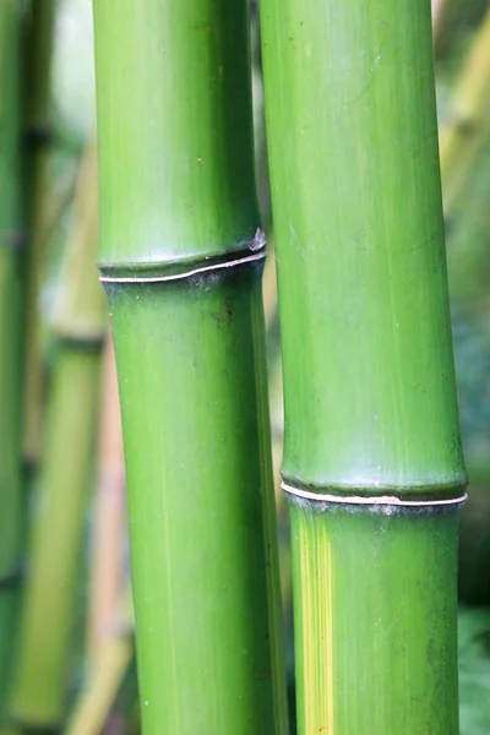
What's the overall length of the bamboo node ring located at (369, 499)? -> around 0.080 meters
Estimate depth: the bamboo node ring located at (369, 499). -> around 0.584 meters
